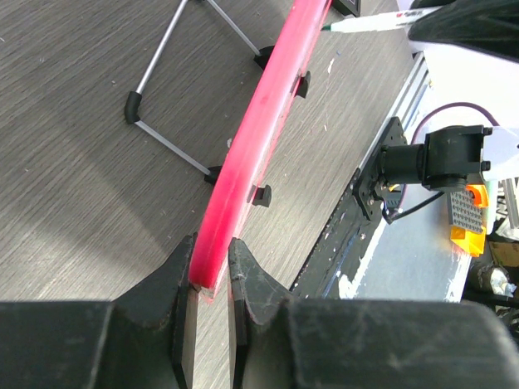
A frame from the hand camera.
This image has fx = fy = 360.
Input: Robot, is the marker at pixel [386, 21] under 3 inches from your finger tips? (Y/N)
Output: N.
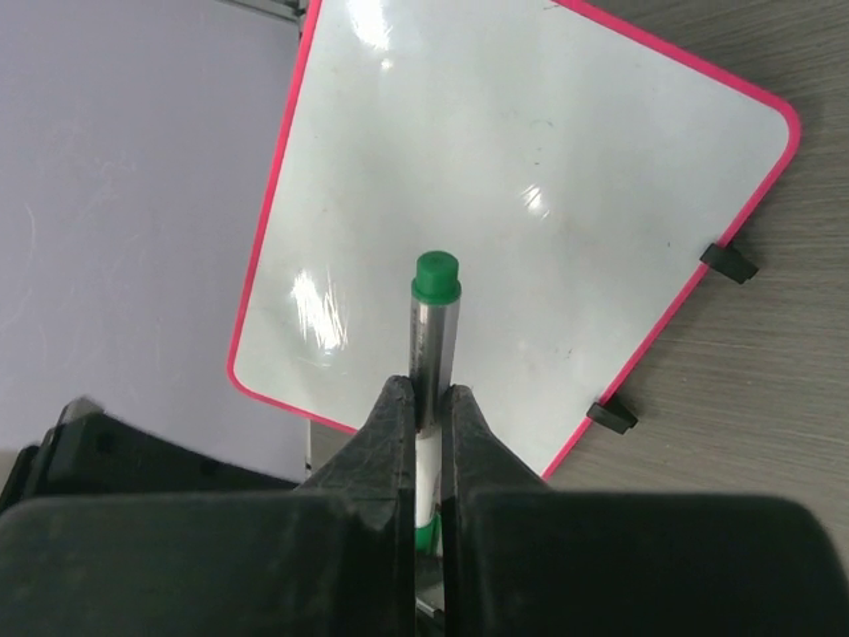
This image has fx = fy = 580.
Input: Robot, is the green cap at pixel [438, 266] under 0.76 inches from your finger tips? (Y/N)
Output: N.
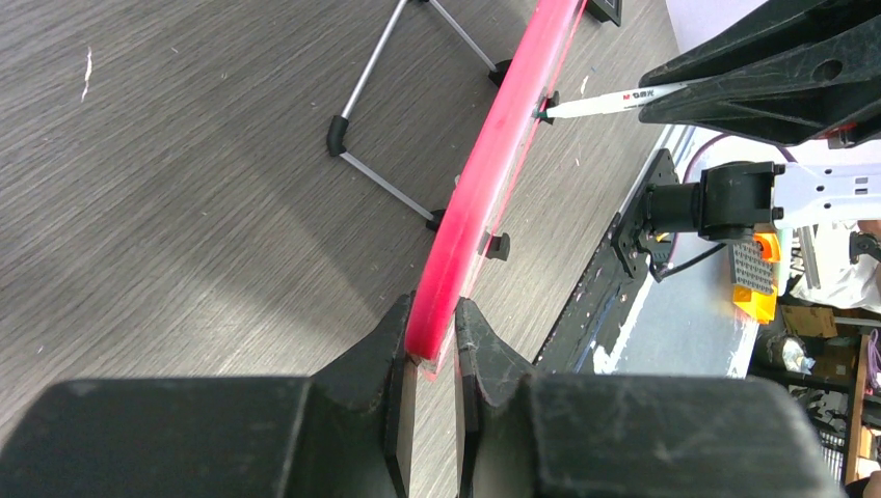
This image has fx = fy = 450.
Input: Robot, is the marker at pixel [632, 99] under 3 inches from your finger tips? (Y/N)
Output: N.
